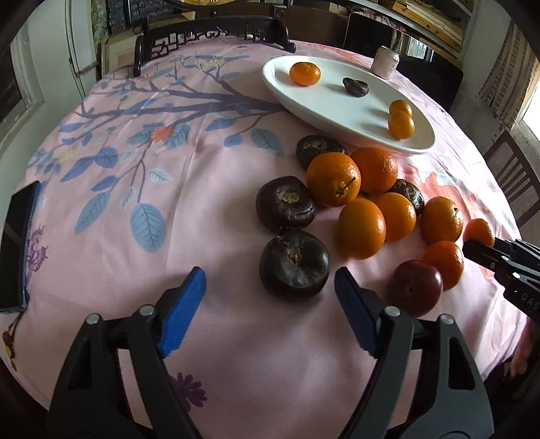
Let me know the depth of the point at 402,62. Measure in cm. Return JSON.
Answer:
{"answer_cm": 152.7}
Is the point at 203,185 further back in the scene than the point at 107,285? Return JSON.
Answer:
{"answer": true}
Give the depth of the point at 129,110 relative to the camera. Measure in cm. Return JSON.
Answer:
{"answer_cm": 21.4}
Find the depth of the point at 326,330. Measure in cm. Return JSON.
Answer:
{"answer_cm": 10.7}
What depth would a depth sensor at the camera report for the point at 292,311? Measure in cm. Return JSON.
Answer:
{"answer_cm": 11.2}
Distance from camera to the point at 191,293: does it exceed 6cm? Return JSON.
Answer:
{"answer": true}
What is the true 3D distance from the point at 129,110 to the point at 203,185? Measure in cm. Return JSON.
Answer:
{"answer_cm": 20.0}
